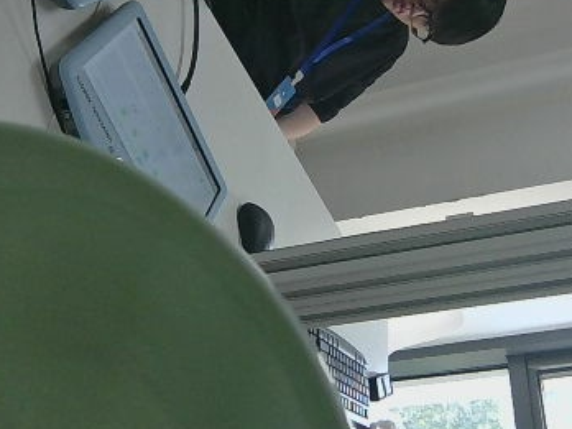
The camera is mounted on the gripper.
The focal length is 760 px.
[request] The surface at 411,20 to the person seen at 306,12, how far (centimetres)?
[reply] 22.2 cm
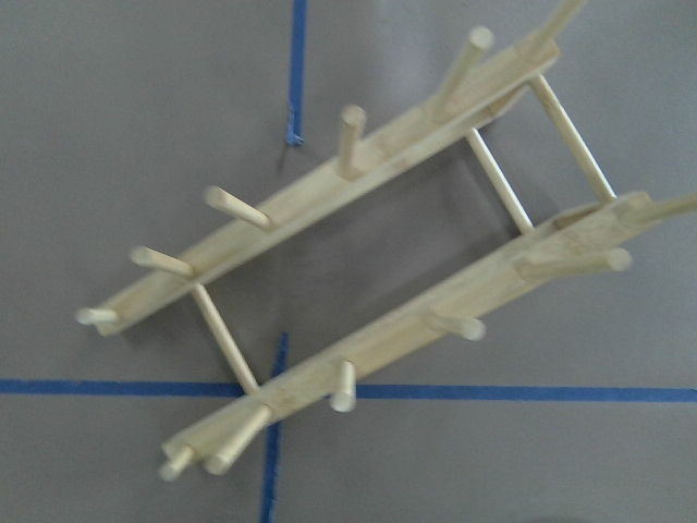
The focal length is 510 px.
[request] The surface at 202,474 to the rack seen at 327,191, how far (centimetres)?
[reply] 20.7 cm
